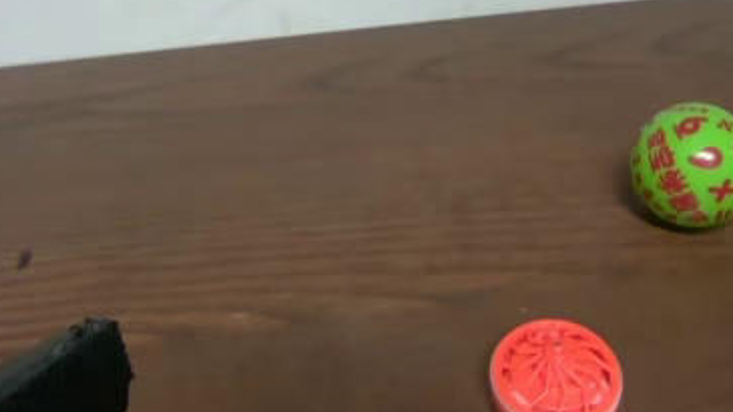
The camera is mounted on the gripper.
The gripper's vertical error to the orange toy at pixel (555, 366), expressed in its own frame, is 5 inches down.
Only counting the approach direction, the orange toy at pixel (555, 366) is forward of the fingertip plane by 5 inches.
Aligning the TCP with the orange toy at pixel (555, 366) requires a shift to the right.
